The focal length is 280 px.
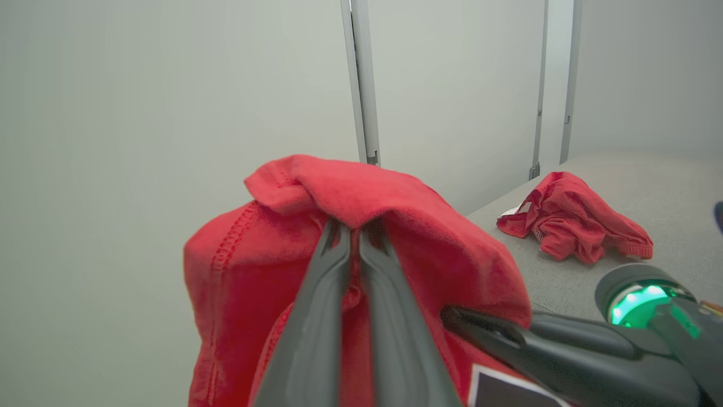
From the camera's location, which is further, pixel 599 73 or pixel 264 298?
pixel 599 73

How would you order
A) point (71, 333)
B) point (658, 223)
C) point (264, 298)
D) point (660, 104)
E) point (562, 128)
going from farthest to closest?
point (562, 128), point (660, 104), point (658, 223), point (71, 333), point (264, 298)

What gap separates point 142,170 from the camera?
1.463 ft

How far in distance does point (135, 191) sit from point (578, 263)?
723mm

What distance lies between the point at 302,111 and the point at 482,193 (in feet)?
3.02

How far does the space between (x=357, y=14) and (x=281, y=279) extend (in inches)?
28.48

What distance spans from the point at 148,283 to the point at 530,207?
699 millimetres

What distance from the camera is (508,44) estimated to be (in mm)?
1114

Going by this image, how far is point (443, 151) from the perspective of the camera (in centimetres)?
97.4

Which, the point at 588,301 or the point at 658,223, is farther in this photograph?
the point at 658,223

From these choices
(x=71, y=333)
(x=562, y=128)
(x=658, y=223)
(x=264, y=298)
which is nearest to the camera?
(x=264, y=298)

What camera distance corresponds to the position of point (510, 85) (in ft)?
3.93

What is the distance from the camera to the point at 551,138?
57.25 inches

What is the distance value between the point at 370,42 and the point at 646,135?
123.7 cm

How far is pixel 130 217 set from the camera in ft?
1.46

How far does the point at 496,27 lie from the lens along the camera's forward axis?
1035mm

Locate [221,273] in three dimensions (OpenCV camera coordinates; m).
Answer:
(-0.054, 0.030, 0.104)

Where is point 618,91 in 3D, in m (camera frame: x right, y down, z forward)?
(1.112, -0.446, 1.151)

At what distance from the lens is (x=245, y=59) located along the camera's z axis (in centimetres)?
51.6

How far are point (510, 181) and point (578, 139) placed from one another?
0.39 meters

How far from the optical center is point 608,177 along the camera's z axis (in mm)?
717

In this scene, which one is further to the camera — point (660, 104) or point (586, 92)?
point (586, 92)

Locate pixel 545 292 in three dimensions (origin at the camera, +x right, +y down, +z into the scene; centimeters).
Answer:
(27.2, 14.6, 40.3)
